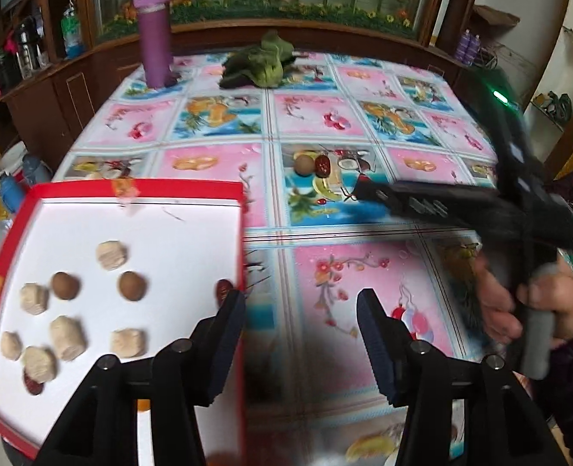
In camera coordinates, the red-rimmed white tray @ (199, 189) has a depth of 9 inches.
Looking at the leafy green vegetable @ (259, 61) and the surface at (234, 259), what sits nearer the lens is the surface at (234, 259).
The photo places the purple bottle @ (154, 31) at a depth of 12 inches.
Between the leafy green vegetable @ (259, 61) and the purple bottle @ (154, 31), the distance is 8 inches.
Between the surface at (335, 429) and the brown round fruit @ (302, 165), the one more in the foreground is the surface at (335, 429).
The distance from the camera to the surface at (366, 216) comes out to 10 inches.
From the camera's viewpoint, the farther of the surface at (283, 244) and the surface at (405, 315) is the surface at (283, 244).
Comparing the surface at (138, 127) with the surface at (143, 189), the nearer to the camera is the surface at (143, 189).
